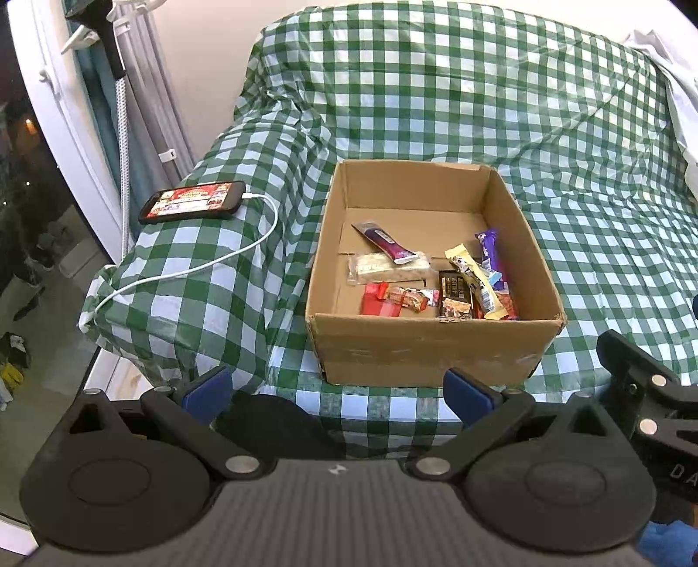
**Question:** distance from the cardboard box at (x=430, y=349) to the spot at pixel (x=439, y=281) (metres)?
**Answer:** Straight line: 0.148 m.

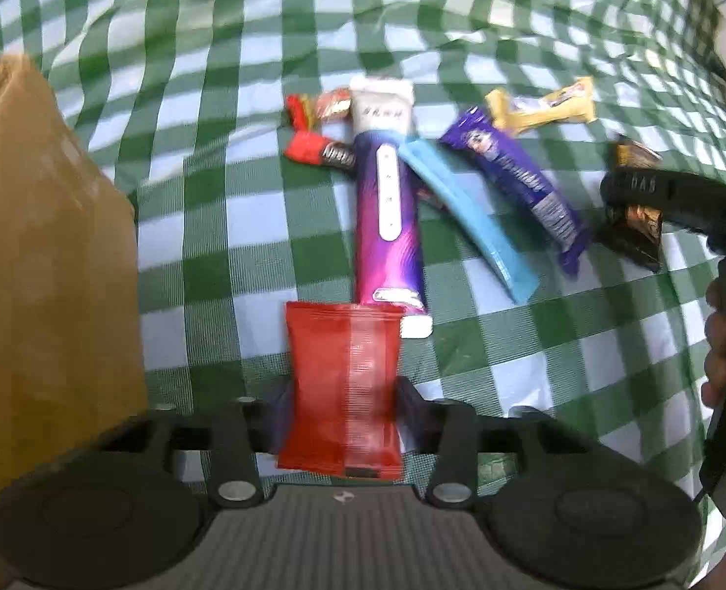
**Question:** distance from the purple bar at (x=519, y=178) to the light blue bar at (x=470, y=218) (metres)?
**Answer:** Straight line: 0.042 m.

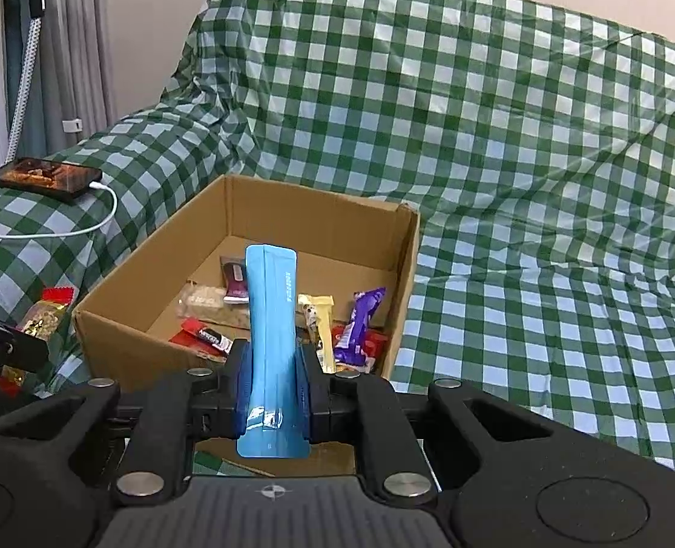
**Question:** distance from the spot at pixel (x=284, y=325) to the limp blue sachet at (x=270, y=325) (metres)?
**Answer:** Straight line: 0.004 m.

